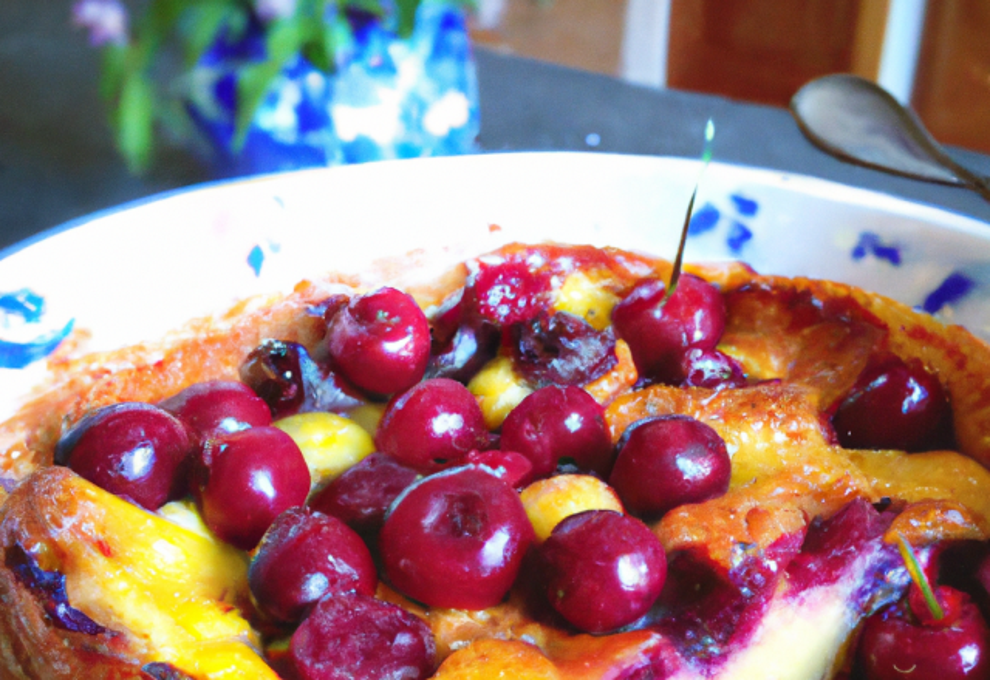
the red cherry seen at [457, 540] breadth (inches) = 0.9
